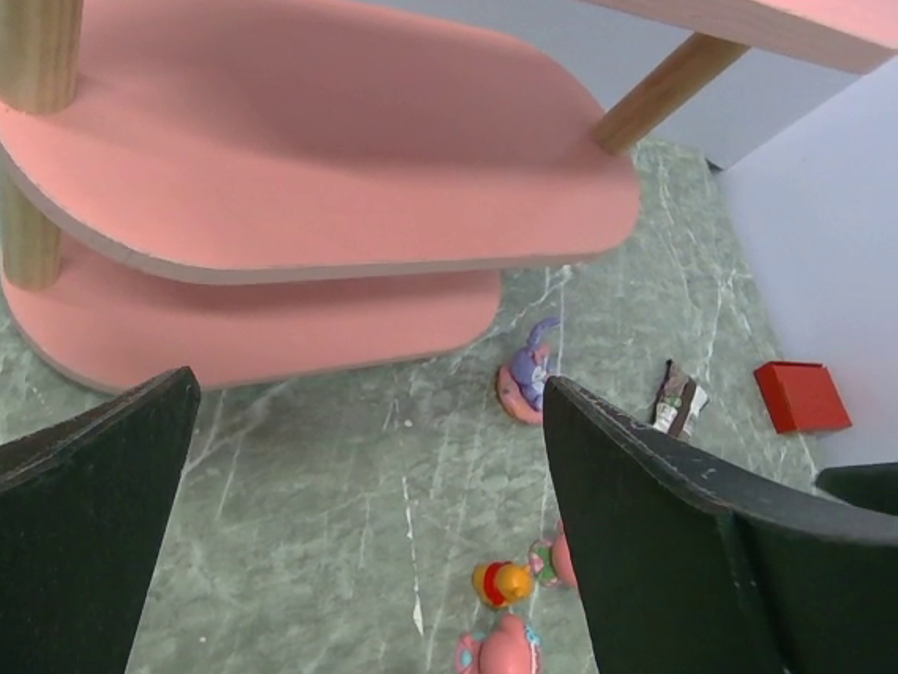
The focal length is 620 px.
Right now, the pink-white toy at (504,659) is 33.2 centimeters from the gripper tips.
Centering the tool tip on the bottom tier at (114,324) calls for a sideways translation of 17.2 centimeters to the left.
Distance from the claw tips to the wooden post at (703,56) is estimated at 33.8 centimeters.
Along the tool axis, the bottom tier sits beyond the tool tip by 15.9 centimeters.
